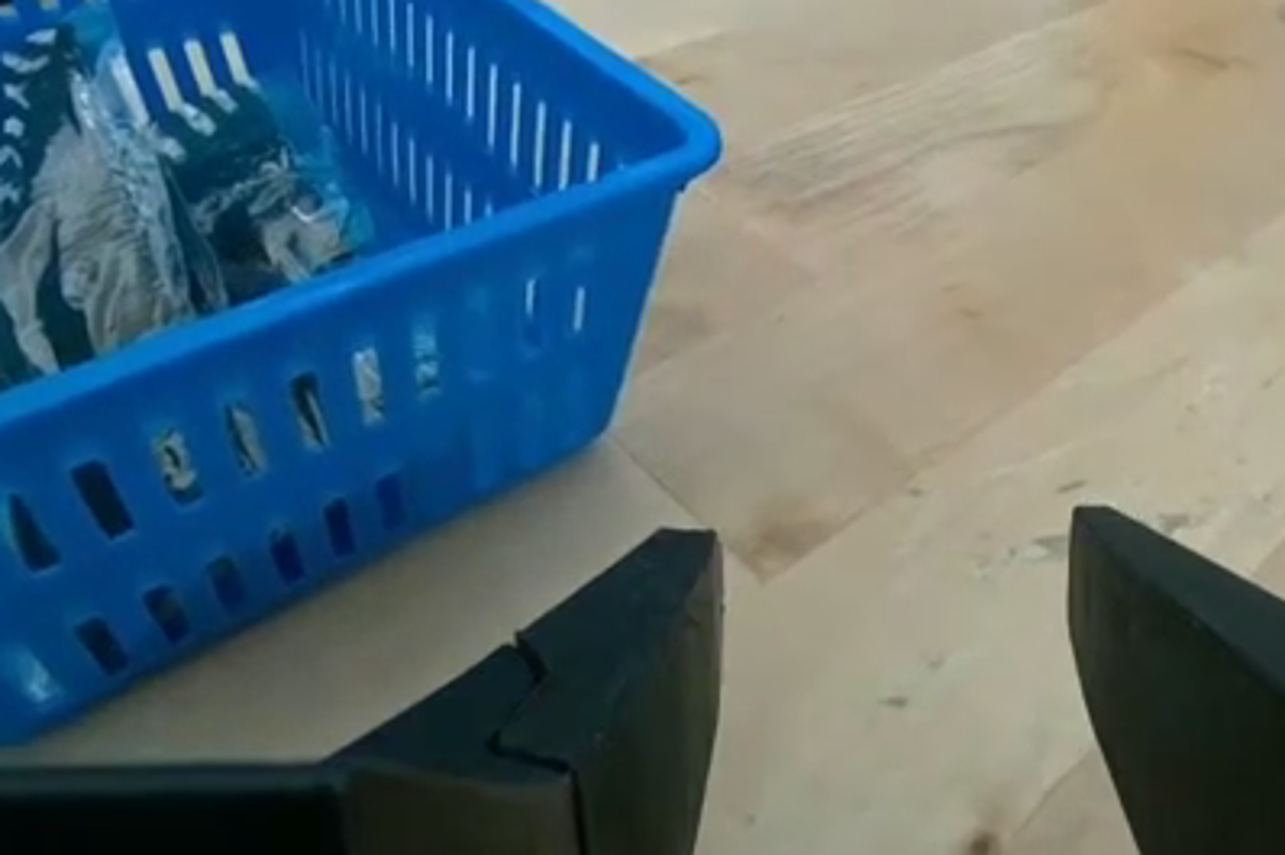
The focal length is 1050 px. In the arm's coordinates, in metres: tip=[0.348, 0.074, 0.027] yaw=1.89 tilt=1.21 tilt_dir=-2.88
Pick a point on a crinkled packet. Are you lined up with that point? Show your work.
Crinkled packet: at (108, 191)
Where the gripper would land if lowered vertically: (835, 725)
Error right in the image ≈ -0.119 m
Error up in the image ≈ 0.075 m
Image right, in the arm's axes = (cos(yaw), sin(yaw)) = (cos(1.89), sin(1.89)) = (-0.314, 0.949)
Image up, in the arm's axes = (-sin(yaw), cos(yaw)) = (-0.949, -0.314)
Move = error right × image right + error up × image up = -0.119 × (-0.314, 0.949) + 0.075 × (-0.949, -0.314) = (-0.034, -0.136) m
Target = tip + move = (0.348, 0.074) + (-0.034, -0.136) = (0.314, -0.062) m
Distance to move = √((-0.034)² + (-0.136)²) = 0.140 m
Lined up (within 0.02 m)? 0.140 ≥ 0.02, so no
